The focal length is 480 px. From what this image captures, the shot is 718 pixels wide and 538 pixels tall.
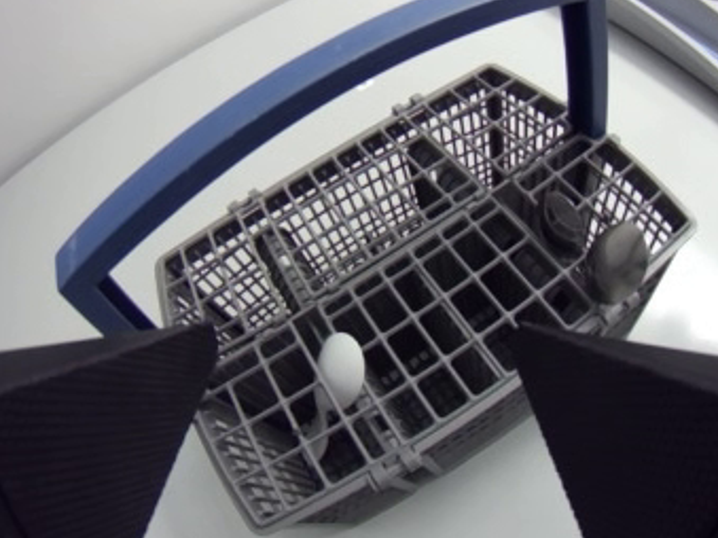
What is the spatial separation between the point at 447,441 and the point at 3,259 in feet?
1.863

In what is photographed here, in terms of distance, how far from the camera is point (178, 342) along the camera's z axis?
93mm

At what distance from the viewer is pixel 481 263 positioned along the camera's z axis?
0.200m

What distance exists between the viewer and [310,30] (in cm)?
53.3

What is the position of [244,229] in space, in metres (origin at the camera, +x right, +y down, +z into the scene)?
(-0.056, -0.018, 0.229)

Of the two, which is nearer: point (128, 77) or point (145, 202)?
point (145, 202)

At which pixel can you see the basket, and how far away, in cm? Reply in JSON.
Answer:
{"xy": [428, 231], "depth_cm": 19.8}

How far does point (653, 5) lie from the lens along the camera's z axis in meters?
0.399

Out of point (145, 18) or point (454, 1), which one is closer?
point (454, 1)

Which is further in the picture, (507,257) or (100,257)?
(507,257)

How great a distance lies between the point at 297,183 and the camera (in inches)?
9.29

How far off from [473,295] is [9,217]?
617mm

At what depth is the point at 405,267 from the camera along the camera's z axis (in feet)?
0.643

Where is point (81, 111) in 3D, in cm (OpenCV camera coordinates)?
(-40.3, -21.6, 58.2)

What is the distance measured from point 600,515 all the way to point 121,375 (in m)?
0.088

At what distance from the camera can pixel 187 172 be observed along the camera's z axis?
0.116 metres

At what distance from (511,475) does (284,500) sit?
145 mm

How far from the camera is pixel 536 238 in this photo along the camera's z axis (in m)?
0.185
